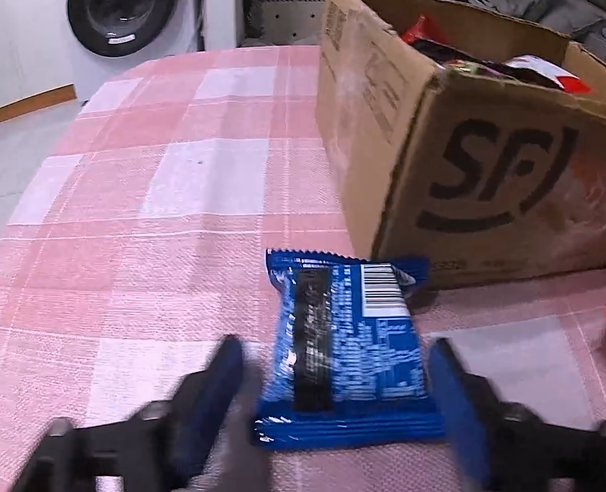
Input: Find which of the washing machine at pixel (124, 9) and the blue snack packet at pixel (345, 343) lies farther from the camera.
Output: the washing machine
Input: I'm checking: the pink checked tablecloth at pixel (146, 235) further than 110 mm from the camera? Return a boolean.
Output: true
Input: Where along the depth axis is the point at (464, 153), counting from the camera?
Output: 126 mm
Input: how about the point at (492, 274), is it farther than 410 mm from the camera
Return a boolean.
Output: false
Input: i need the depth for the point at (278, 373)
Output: 146 mm
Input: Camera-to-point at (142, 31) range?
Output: 1494 mm
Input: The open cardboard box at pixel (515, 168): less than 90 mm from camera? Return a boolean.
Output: false
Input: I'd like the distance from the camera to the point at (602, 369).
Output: 160 mm
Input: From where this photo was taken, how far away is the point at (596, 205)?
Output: 153 mm
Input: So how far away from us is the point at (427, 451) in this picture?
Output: 142 mm
